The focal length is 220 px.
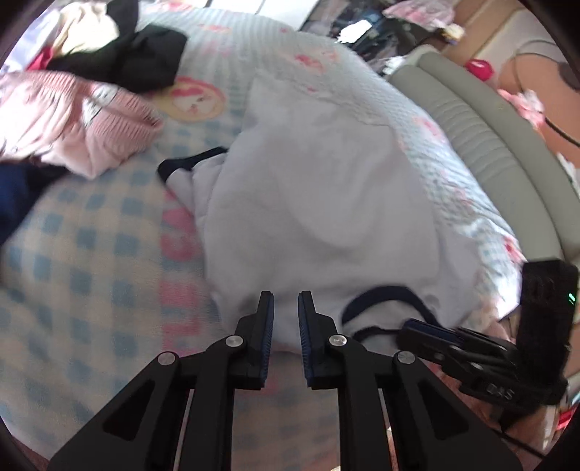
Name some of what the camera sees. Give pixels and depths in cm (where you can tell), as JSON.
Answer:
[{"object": "grey padded bed rail", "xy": [482, 133]}, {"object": "navy cuff", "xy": [188, 166], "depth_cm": 15.8}, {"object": "navy collar", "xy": [384, 294], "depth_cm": 18.3}, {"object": "checked bedspread", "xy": [90, 253]}]

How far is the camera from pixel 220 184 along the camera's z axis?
0.454 feet

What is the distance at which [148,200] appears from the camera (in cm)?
13.4

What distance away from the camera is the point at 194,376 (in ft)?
0.204

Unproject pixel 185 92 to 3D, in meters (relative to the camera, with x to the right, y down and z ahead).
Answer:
(-0.131, -0.195, 0.224)

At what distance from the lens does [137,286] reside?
0.354 ft

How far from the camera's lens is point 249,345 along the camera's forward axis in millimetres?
74

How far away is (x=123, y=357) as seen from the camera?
85 mm

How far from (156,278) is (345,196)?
18.7 cm

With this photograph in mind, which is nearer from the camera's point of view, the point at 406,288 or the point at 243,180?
the point at 243,180

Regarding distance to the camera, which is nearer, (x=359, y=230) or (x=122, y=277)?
(x=122, y=277)

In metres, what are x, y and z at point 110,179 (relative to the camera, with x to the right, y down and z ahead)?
(-0.130, -0.045, 0.123)

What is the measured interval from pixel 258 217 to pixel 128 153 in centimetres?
11.7

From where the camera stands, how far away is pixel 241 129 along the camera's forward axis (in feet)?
0.754

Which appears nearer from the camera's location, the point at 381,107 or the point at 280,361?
the point at 280,361

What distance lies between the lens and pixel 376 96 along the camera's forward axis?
64.9cm

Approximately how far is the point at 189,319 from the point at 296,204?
0.110m

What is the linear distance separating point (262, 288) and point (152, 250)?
0.074 m
